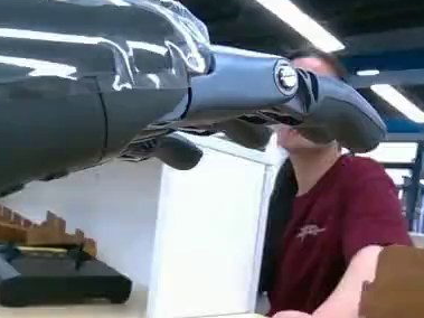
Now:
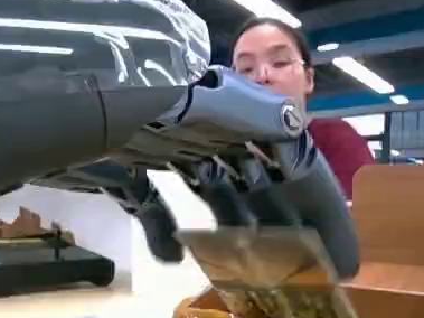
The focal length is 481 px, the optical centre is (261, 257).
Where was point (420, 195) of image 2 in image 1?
out of view
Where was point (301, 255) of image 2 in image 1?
out of view
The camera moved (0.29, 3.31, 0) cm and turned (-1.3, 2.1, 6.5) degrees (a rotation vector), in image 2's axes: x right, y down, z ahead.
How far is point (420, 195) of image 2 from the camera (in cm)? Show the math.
Same point in image 1: out of view, so can't triangulate
Estimated depth ≈ 27.2 cm
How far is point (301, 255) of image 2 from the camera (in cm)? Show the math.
Same point in image 1: out of view, so can't triangulate
Estimated depth ≈ 13.8 cm
